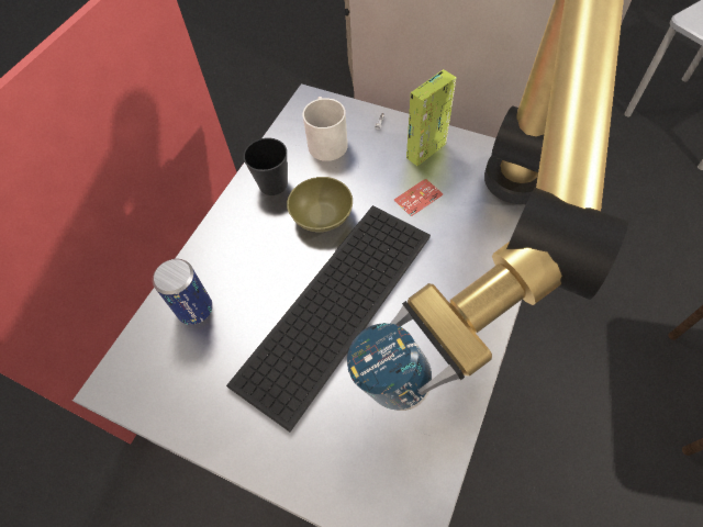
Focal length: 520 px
Find the distance between the can at pixel (182, 291) and the camera.
a: 38cm b: 83cm c: 56cm
Answer: b
Find the distance between the bowl at pixel (320, 203) and the camera.
a: 23cm b: 104cm c: 49cm d: 10cm
Answer: b
Find the distance between the box at pixel (430, 116) and the camera.
a: 14cm b: 51cm c: 99cm d: 27cm
Answer: c
Find the distance between the jar at pixel (389, 366) and the camera.
a: 55cm b: 34cm c: 89cm
Answer: a
Find the distance between the surface at (275, 378) and the camera.
a: 42cm b: 171cm c: 85cm d: 21cm
Answer: c
